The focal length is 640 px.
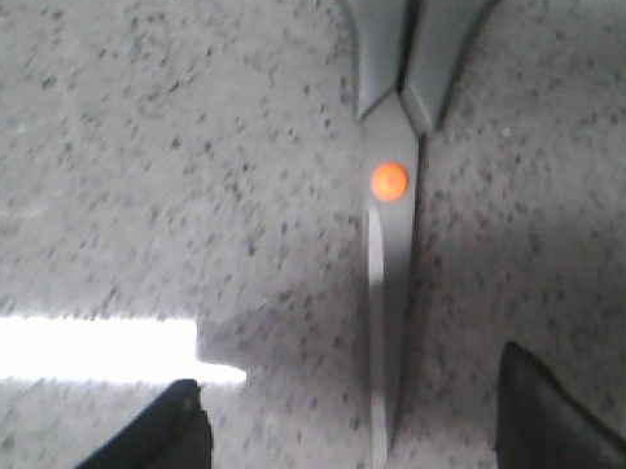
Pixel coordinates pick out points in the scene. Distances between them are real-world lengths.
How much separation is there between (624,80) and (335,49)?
0.266 ft

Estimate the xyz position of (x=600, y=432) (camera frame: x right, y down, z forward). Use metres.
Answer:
(0.040, 0.027, 0.086)

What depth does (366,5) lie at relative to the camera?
17.1cm

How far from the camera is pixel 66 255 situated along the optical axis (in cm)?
18.5

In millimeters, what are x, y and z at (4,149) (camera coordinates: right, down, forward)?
(-86, -24, 185)

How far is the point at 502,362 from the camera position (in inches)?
6.94

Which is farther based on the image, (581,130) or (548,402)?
(581,130)

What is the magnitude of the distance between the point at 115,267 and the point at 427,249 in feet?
0.290

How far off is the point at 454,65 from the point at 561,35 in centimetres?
3.3

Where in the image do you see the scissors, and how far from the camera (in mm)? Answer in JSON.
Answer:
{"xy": [392, 210], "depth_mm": 175}

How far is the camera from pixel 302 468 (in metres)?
0.183

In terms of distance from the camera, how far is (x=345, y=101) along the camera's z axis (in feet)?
0.592

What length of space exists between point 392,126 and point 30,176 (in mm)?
102

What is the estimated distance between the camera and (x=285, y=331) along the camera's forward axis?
0.598 ft

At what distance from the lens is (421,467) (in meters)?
0.181

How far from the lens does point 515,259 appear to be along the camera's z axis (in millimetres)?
179
